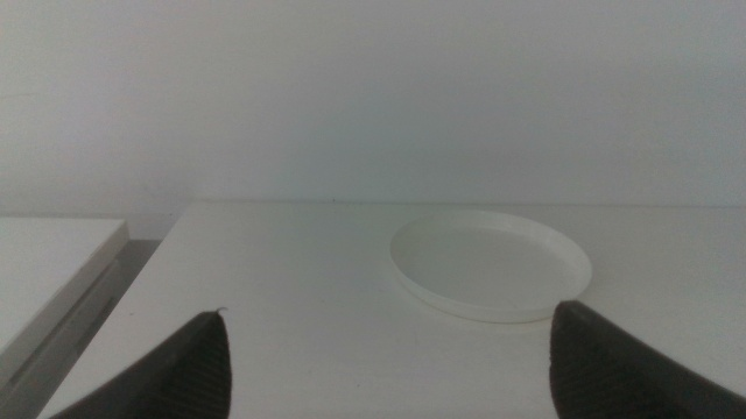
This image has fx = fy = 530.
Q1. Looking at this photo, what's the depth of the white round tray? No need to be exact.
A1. 502 mm

